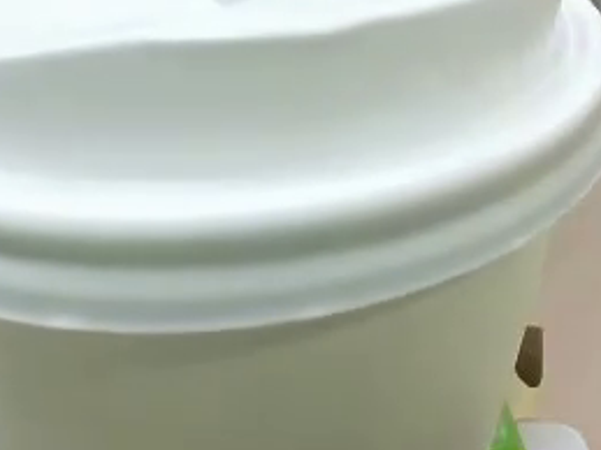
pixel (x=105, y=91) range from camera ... 5.9 cm
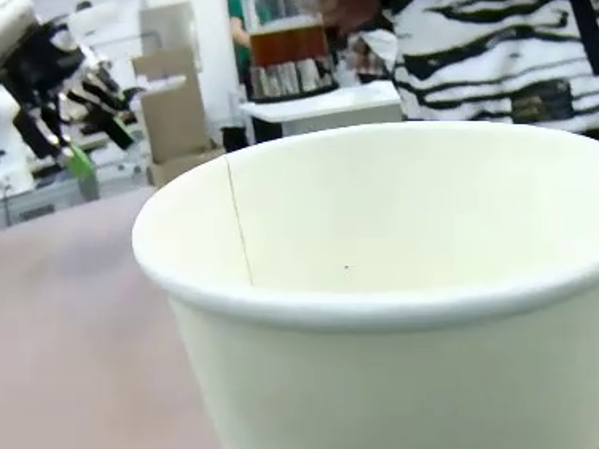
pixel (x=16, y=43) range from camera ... 54.8 cm
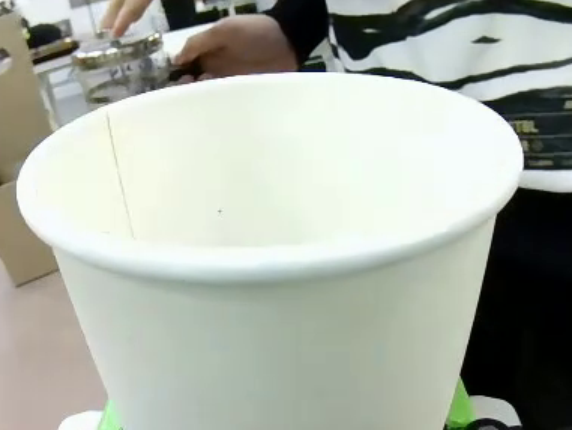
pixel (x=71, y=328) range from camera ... 37.7 cm
